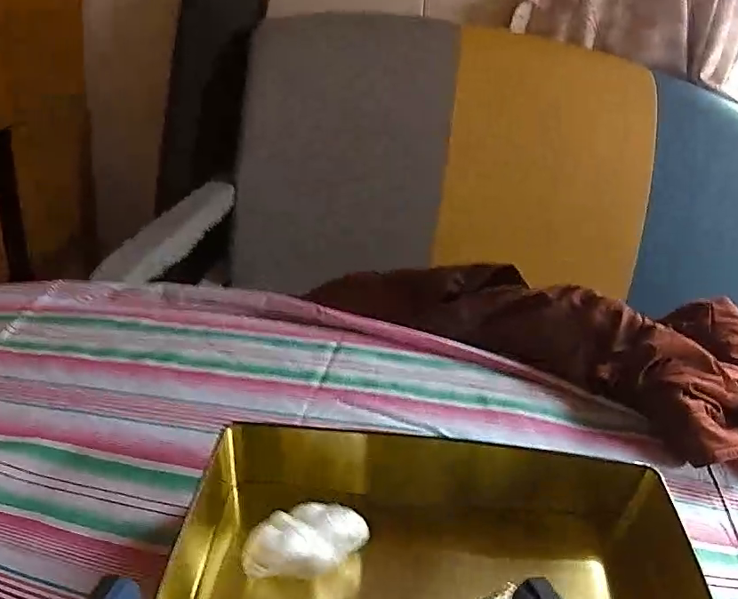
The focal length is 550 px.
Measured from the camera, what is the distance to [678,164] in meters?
0.902

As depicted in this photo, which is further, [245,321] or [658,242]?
[658,242]

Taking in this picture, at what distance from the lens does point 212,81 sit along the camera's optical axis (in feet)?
3.368

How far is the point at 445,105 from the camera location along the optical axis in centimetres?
93.5

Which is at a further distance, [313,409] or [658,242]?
[658,242]

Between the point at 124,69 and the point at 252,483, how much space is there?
1258mm

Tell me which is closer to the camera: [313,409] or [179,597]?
[179,597]

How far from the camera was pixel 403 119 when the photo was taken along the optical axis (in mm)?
948

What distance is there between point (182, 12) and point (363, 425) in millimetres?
1026

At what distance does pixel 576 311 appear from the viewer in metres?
0.495

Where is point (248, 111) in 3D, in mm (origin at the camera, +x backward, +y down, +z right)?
(-980, -365, -216)

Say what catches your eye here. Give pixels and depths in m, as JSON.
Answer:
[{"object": "dark red garment", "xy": [620, 353], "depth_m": 0.452}]

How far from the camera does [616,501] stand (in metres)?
0.315

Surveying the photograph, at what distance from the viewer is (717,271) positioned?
0.929m

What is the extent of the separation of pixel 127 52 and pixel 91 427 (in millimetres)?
1169

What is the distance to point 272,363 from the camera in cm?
45.8

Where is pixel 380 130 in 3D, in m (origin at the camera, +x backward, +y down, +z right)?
(-0.955, -0.308, 0.024)

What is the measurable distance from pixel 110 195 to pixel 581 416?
4.281 ft
